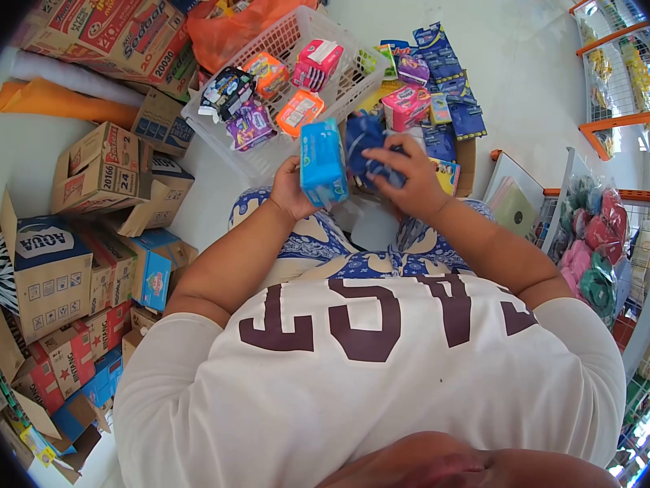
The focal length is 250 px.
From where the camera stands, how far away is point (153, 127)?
694 millimetres

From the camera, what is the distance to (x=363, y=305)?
178 millimetres

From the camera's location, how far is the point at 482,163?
1.300 m

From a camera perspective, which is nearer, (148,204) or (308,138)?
(308,138)

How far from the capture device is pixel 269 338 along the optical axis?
17.0cm

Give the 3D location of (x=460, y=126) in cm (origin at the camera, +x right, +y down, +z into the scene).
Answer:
(40.7, -35.6, 61.3)

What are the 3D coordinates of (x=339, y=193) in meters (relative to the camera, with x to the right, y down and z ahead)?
(0.021, -0.077, 0.377)

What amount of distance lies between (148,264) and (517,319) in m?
1.106

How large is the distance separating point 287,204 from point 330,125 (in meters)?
0.149

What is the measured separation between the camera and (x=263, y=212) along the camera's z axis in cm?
39.1

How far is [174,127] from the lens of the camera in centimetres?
80.5

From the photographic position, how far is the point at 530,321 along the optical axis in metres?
0.141

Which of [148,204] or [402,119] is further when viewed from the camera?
[148,204]

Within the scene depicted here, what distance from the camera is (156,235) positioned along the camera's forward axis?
93.1 centimetres

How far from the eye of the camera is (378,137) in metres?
0.316

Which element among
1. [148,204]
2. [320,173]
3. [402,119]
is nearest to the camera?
[320,173]

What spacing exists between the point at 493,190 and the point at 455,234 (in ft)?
2.524

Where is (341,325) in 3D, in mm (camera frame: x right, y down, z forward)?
(11, 56, 166)

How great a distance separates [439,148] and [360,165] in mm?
499

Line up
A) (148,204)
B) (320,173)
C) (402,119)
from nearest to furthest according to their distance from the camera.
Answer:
(320,173), (402,119), (148,204)

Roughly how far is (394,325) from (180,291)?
0.287 metres

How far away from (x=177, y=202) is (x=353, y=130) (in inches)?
37.90
